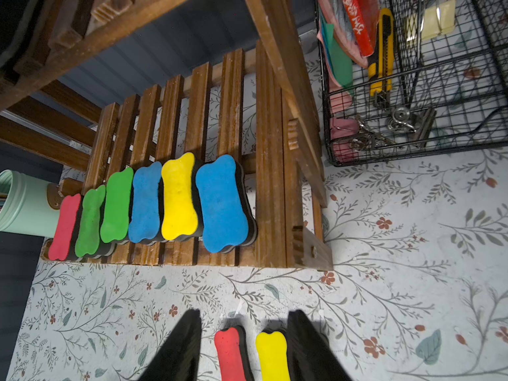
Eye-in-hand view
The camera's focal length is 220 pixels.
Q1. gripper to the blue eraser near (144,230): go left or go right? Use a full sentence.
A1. In the photo, the blue eraser near (144,230) is found to the left of the gripper.

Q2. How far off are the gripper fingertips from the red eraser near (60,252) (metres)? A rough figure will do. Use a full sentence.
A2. Measured from the fingertips, the red eraser near (60,252) is 0.26 m away.

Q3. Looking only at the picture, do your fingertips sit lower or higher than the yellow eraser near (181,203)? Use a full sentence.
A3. In the picture, the fingertips appear lower than the yellow eraser near (181,203).

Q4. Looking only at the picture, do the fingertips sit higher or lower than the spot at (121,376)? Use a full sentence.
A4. In the picture, the fingertips appear higher than the spot at (121,376).

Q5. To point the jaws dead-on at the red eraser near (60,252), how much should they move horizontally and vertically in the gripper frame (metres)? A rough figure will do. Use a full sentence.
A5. To line the gripper up with the red eraser near (60,252) in its own frame, it should move 0.21 m to the left and 0.08 m down.

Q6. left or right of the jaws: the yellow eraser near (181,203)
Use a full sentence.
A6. To line up with the yellow eraser near (181,203), the gripper must shift left.

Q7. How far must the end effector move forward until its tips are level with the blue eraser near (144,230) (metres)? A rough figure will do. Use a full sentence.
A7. Looking down the gripper's axis, the fingertips are behind the blue eraser near (144,230) by 0.11 m.

